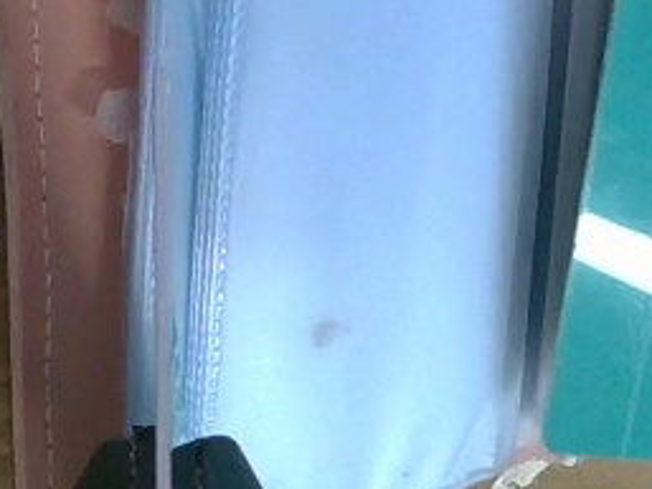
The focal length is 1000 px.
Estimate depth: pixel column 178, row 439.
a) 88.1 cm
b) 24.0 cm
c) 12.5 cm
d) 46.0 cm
c
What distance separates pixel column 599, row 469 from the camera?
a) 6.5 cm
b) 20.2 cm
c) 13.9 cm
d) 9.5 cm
b
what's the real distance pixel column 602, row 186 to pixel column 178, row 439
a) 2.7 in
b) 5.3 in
a
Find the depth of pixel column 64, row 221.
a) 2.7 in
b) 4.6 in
b
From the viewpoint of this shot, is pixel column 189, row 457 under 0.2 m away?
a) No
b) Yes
b
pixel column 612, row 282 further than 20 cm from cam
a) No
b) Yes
a
